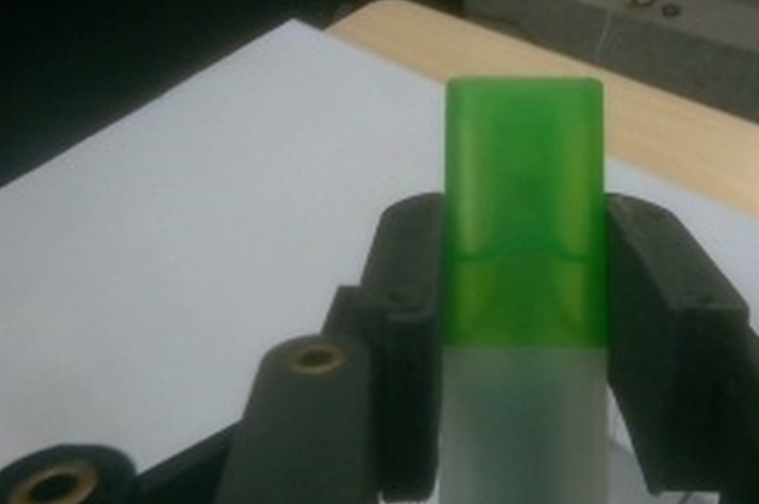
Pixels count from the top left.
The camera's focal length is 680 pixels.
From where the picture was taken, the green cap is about 8.2 cm away.
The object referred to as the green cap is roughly 3.2 cm long.
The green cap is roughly 2.0 cm across.
